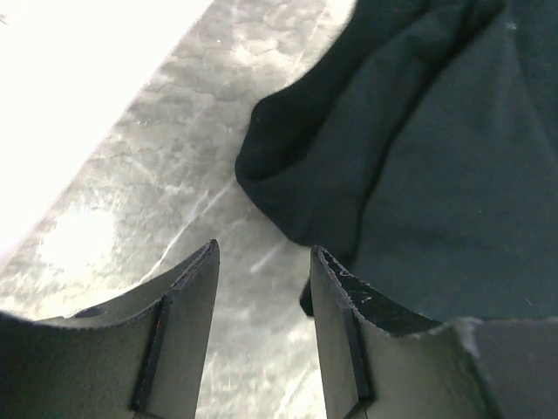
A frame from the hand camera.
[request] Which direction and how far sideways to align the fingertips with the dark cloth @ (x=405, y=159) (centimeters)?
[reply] Just about 7.5 centimeters to the right.
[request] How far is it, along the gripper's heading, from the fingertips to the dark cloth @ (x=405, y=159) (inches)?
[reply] Around 2.4 inches to go.
